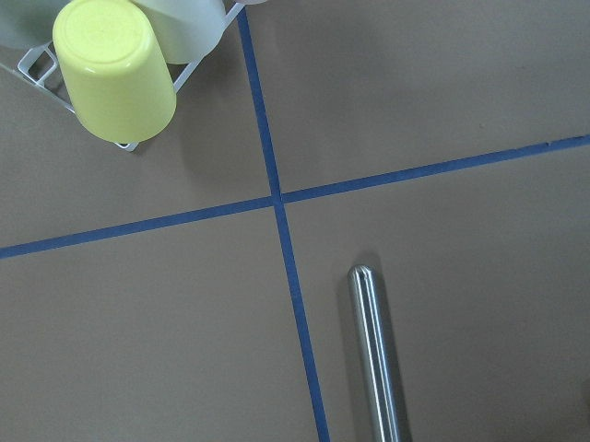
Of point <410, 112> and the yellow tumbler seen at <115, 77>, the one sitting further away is point <410, 112>.
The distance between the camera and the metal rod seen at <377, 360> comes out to 38.2 cm.
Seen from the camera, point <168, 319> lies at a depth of 39.8 cm.
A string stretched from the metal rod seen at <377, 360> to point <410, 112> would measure 23.3 cm.
